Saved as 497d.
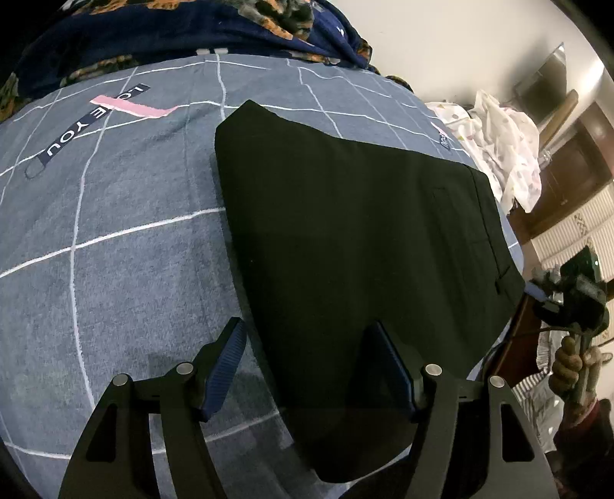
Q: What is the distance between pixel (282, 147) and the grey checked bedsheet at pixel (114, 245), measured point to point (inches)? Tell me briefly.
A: approx 5.0 inches
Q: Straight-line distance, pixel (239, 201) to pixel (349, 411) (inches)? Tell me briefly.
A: About 5.3 inches, straight-line.
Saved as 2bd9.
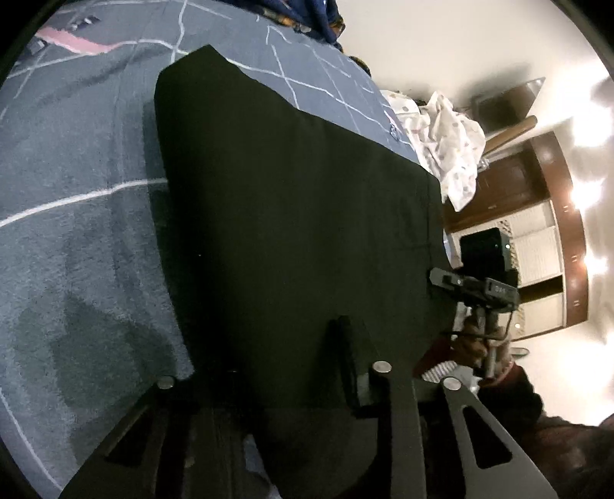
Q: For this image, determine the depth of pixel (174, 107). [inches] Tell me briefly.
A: Approximately 3.1 inches.
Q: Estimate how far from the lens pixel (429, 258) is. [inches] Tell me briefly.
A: Somewhere near 9.2 inches.
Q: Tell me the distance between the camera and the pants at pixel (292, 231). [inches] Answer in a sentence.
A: The depth is 4.7 inches.
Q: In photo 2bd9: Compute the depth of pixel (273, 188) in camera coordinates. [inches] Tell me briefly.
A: Close to 4.5 inches.
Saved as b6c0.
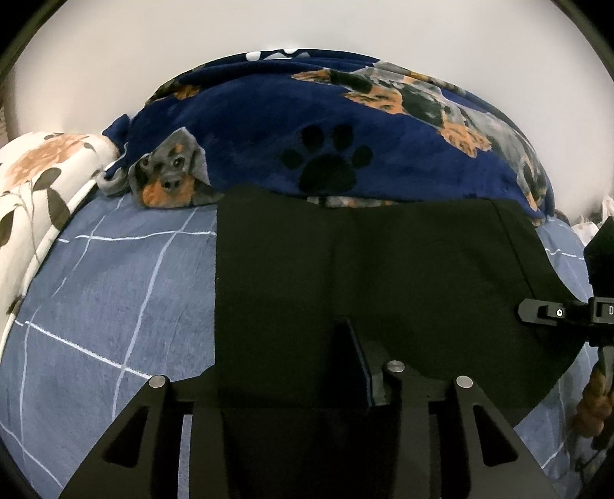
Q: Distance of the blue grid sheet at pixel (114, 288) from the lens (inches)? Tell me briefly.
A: Close to 5.7 inches.
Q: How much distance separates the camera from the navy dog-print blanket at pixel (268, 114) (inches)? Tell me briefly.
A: Maybe 7.2 inches.
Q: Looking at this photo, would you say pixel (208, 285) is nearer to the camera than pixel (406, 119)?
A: Yes.
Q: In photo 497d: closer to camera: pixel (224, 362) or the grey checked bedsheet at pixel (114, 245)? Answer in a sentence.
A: It's pixel (224, 362).
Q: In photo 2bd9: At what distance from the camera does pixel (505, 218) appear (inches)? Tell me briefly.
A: Roughly 108.9 inches.
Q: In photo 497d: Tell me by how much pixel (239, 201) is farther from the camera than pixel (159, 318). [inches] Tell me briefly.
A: Roughly 1.1 inches.
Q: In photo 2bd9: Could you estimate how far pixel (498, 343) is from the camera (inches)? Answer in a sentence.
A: I'd say 9.7 inches.
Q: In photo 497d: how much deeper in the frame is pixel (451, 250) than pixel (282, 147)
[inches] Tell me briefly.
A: Estimated 1.3 inches.
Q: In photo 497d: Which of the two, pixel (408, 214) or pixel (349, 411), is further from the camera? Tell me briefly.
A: Farther: pixel (408, 214)
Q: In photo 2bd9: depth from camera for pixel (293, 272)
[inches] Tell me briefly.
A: Close to 4.6 inches.
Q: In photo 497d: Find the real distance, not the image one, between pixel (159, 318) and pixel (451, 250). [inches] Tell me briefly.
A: Straight line: 8.7 inches.
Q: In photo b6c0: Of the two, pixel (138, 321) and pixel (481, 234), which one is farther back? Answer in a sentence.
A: The more distant is pixel (481, 234).
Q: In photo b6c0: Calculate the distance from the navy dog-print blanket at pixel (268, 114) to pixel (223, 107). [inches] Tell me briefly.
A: Close to 2.1 inches.
